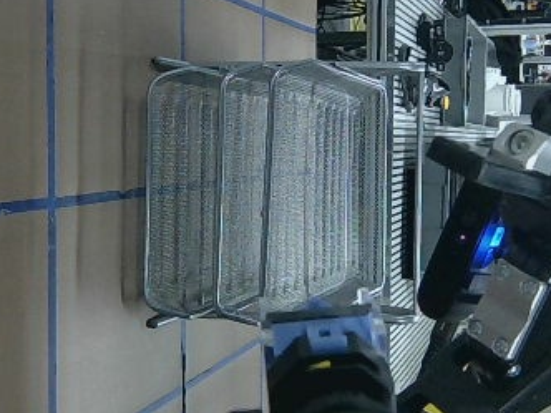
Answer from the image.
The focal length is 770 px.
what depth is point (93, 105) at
Roughly 73.1 cm

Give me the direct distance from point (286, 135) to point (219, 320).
Roughly 32.3 cm

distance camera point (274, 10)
Roughly 113.6 cm

